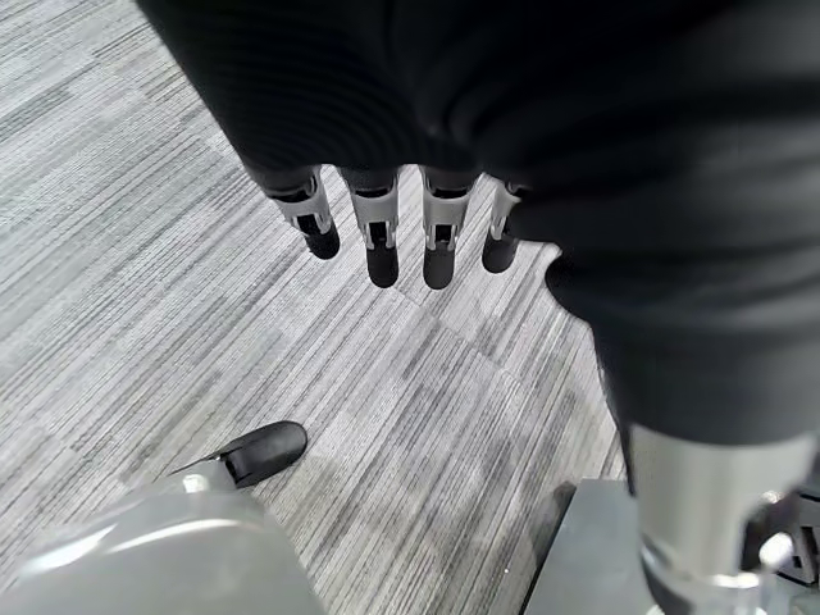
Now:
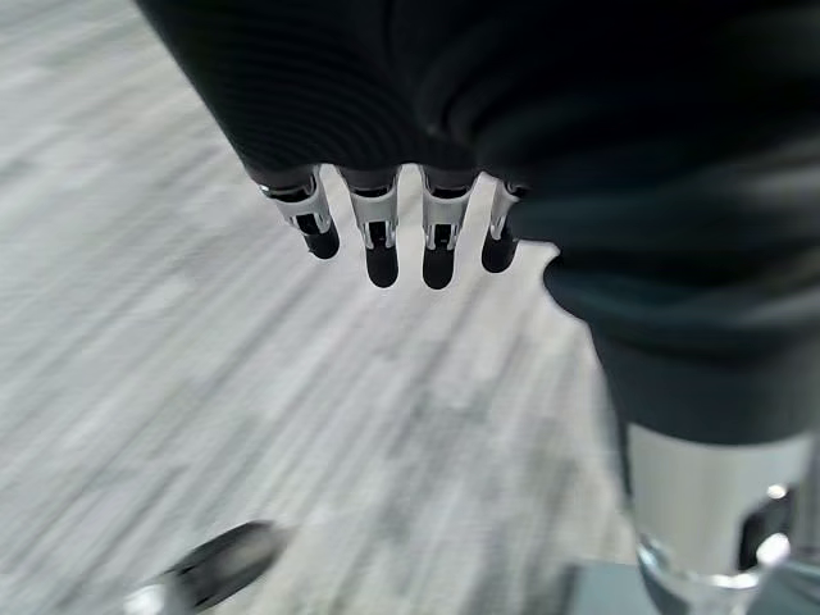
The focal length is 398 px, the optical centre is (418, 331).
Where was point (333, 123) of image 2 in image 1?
on the gripper
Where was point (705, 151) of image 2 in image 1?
on the gripper
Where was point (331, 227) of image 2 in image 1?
on the gripper
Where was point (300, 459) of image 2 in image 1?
[323, 373]
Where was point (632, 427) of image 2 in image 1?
on the gripper
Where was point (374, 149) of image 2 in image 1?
on the gripper
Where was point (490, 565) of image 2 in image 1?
[491, 476]
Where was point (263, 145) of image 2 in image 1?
on the gripper
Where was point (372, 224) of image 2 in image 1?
on the gripper
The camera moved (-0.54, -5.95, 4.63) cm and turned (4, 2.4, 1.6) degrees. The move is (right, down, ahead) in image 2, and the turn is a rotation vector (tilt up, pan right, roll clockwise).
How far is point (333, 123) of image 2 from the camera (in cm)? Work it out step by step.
Match in image 1: it moves with the camera, so can't triangulate
Depth by eye ≈ 6.5 cm
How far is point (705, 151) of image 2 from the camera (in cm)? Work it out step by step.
Match in image 1: it moves with the camera, so can't triangulate
Depth by eye ≈ 4.4 cm
